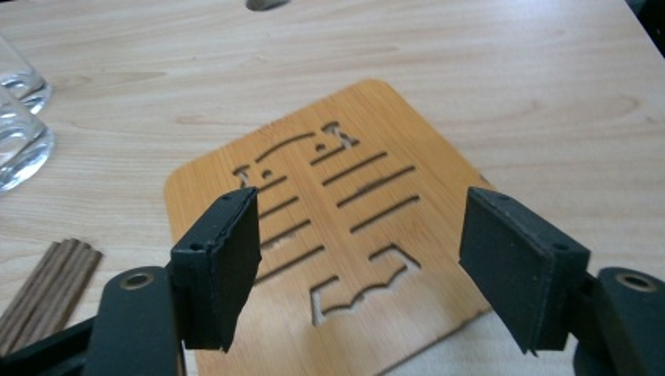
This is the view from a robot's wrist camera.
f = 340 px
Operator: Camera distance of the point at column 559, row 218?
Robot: 5.4 inches
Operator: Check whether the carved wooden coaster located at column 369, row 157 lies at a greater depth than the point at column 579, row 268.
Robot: Yes
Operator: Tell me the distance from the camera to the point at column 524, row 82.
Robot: 7.3 inches
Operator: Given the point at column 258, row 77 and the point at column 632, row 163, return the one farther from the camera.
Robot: The point at column 258, row 77
